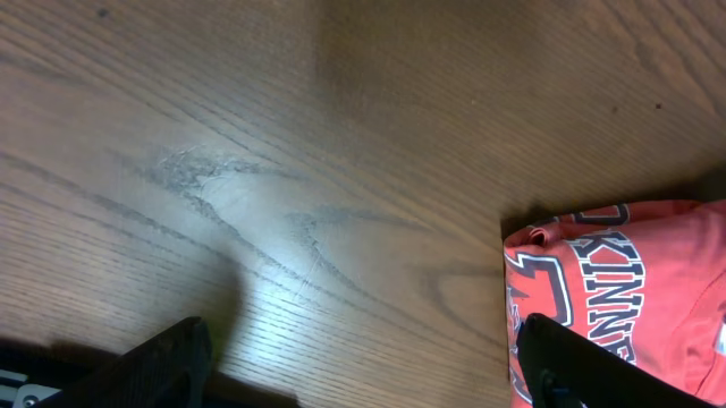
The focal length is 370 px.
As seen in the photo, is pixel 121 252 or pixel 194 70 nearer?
pixel 194 70

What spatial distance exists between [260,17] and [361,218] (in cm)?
14.9

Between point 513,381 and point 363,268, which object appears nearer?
point 363,268

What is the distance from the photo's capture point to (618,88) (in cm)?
27.7

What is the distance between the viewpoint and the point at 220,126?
24.3 centimetres

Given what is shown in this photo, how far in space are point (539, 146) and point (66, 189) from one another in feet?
1.099

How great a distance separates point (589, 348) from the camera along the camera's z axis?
0.238 feet

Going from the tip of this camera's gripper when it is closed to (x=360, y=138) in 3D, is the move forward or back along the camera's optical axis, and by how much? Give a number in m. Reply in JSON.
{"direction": "forward", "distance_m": 0.163}

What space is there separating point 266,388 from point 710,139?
428 millimetres

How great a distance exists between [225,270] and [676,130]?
37.4cm

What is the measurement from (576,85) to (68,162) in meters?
0.355

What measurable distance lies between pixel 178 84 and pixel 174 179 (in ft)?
0.206

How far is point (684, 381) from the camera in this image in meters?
0.300

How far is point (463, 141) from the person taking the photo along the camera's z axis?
0.889 feet

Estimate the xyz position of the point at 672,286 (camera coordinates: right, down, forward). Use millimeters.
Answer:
(226, 60, 269)

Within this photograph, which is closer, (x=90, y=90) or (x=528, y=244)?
(x=90, y=90)

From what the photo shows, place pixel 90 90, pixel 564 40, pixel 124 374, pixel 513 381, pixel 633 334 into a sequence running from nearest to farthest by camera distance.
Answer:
pixel 124 374, pixel 90 90, pixel 564 40, pixel 633 334, pixel 513 381

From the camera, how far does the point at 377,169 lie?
268mm

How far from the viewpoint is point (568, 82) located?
26.9 centimetres

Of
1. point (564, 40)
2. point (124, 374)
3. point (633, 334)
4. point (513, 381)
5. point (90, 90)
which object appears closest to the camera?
point (124, 374)

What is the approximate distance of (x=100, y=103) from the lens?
0.747 ft

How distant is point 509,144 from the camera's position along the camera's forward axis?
277 mm

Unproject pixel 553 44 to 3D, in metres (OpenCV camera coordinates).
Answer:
(0.132, -0.113, 0.259)

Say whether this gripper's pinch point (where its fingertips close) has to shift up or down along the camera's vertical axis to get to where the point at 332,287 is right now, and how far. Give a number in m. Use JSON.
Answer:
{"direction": "down", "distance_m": 0.032}

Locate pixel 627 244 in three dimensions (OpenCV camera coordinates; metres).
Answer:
(0.188, 0.028, 0.262)

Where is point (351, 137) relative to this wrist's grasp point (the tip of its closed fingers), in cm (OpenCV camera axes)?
(-0.9, -8.1, 16.2)

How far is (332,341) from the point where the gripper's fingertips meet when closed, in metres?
0.230
